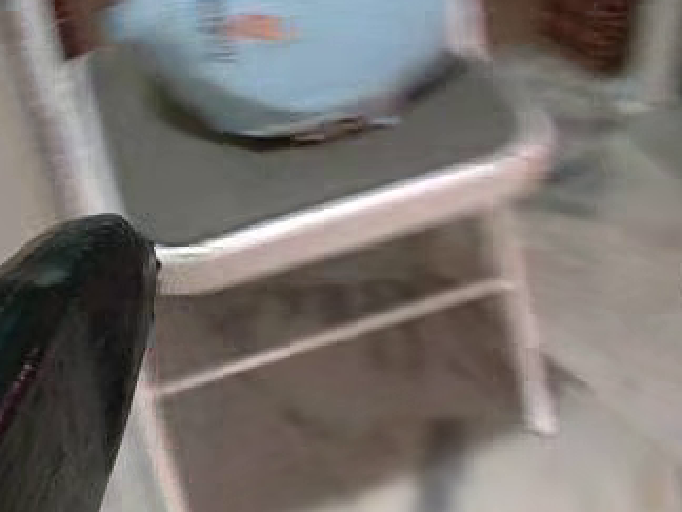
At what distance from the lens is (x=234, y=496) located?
940 mm

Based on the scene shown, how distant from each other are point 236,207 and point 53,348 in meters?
0.602

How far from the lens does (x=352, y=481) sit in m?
0.945

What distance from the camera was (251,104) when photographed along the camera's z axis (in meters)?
0.691

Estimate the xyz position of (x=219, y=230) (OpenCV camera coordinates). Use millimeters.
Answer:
(-91, -20, 651)

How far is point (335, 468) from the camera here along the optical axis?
95.8 centimetres

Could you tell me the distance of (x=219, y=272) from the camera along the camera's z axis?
0.650 meters

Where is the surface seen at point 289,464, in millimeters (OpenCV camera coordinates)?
(-56, 229, 963)

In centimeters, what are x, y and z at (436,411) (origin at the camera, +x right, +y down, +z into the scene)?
(11.2, 17.9, 100.2)

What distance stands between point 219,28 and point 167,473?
1.428 feet

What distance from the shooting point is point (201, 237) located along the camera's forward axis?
64.7cm

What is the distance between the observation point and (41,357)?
6.9 centimetres

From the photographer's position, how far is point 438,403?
1.011m

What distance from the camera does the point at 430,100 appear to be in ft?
2.502
